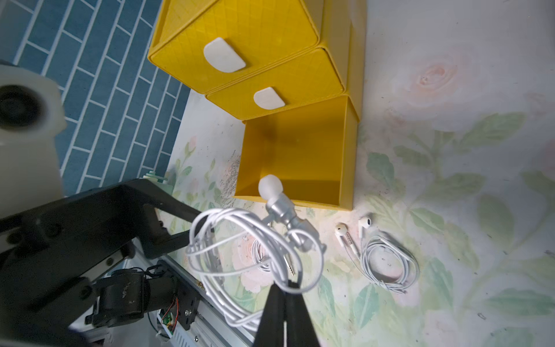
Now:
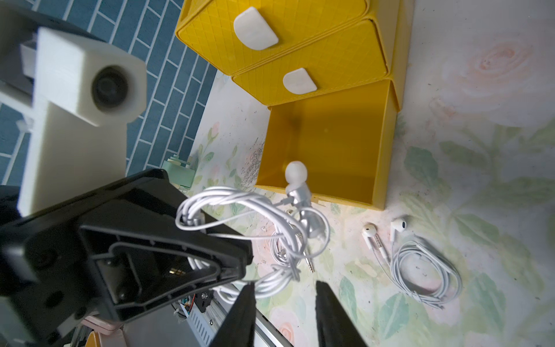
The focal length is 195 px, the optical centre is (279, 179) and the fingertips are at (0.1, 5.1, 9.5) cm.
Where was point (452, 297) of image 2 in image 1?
[412, 281]
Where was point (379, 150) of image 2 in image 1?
[342, 157]
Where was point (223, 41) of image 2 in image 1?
[195, 65]
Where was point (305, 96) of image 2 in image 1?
[275, 111]
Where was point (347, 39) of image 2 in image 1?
[305, 63]
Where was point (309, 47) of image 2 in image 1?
[274, 70]
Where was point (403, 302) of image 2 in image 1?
[373, 292]
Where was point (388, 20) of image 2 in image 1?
[340, 46]
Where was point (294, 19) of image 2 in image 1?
[258, 47]
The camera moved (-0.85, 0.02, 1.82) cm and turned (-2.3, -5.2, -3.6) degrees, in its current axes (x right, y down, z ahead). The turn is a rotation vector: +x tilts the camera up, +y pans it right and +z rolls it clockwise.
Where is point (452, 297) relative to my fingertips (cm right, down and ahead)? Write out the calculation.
In image 1: (412, 281)
Lens distortion: small
Without the rotation = (412, 281) rotated by (2.3, 5.2, 3.6) degrees = (429, 287)
Shift in x = 429 - 452 = -23 px
Pixels from centre = 429 - 279 = 150 px
Depth = (focal length × move right - pixels from centre × move ahead) / shift = (195 × (-0.85) - 150 × 1.82) / (-23) = (-165.75 - 273) / (-23) = -438.75 / (-23) = 19.1 cm
Right of the camera ≈ 16.9 cm
Down from the camera ≈ 10.7 cm
Offset = (right, down, depth) - fingertips = (16.9, 10.7, 19.1) - (0.1, 5.1, 9.5) = (16.8, 5.6, 9.6) cm
Is that point where the fingertips would close? no
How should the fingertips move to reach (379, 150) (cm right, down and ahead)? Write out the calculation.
In image 1: (342, 157)
Lens distortion: small
Without the rotation = (342, 157) rotated by (2.3, 5.2, 3.6) degrees = (364, 153)
Shift in x = 364 - 379 = -15 px
Pixels from centre = 364 - 279 = 85 px
Depth = (focal length × move right - pixels from centre × move ahead) / shift = (195 × (-0.85) - 85 × 1.82) / (-15) = (-165.75 - 154.7) / (-15) = -320.45 / (-15) = 21.4 cm
Right of the camera ≈ 11.0 cm
Down from the camera ≈ -3.0 cm
Offset = (right, down, depth) - fingertips = (11.0, -3.0, 21.4) - (0.1, 5.1, 9.5) = (10.9, -8.1, 11.9) cm
Is that point where the fingertips would close? no
